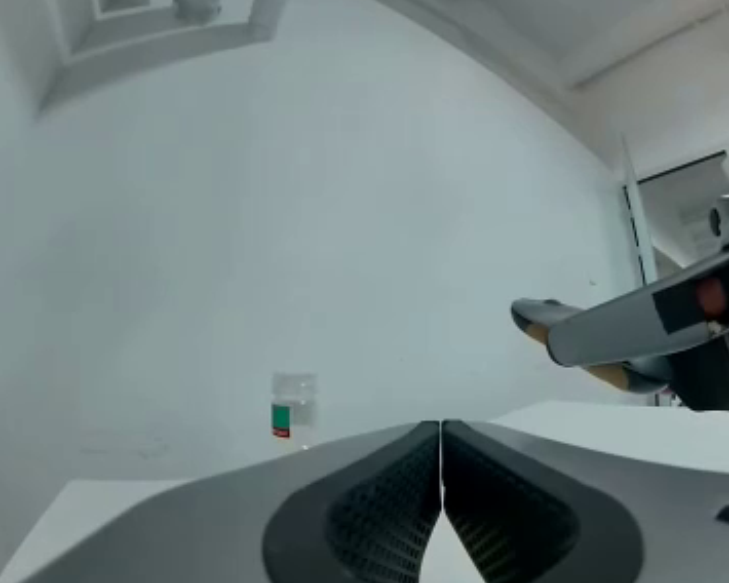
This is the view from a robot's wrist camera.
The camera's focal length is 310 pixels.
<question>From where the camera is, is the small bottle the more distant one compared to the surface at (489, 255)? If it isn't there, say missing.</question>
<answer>no</answer>
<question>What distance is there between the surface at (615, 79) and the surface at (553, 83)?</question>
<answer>0.74 m</answer>
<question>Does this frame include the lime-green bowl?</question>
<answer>no</answer>
